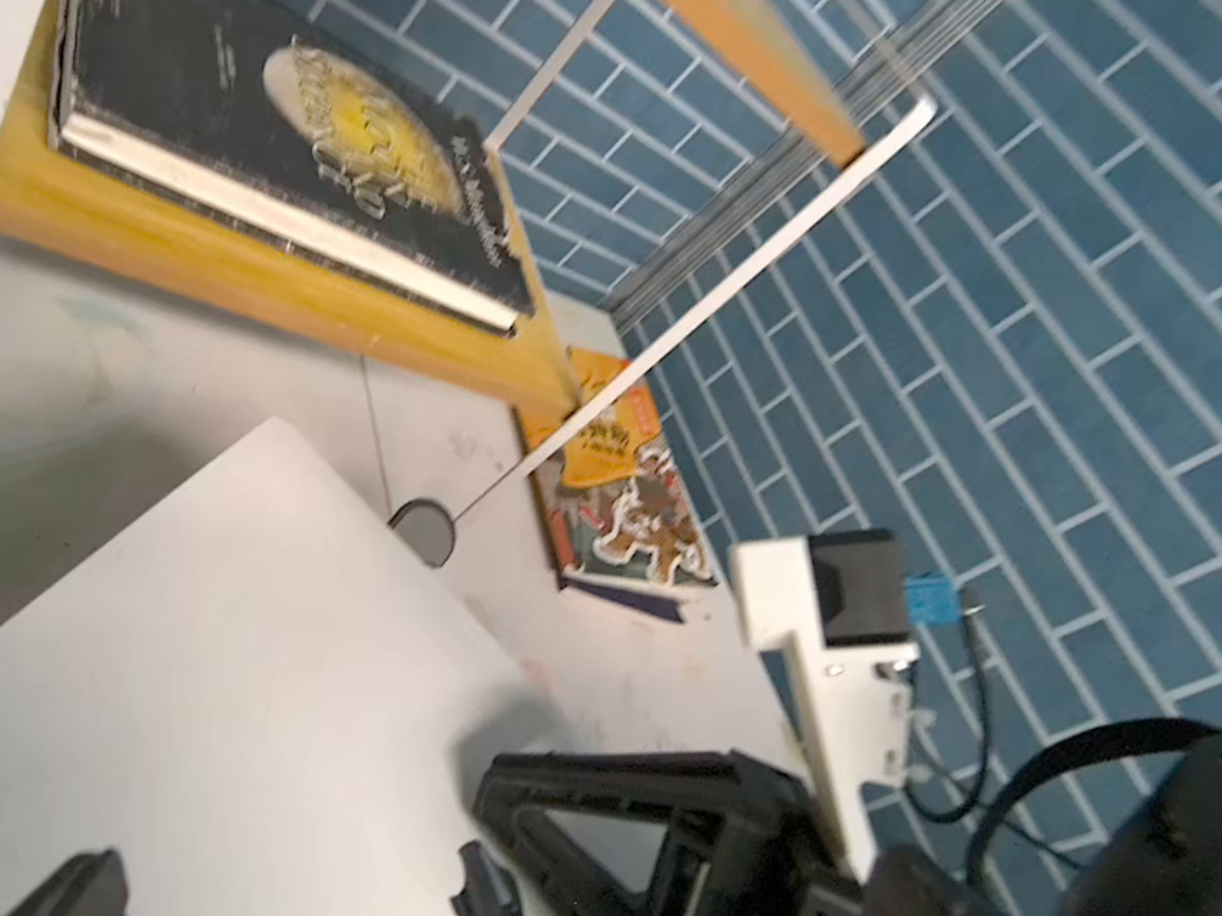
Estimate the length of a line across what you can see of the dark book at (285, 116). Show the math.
Physical span ≈ 22.4 cm
Endpoints: (62, 20), (509, 213)
Span in the image = √((509 − 62)² + (213 − 20)²) = 487 px
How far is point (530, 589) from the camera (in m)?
0.583
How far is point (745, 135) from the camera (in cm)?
82.8
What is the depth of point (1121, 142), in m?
0.662
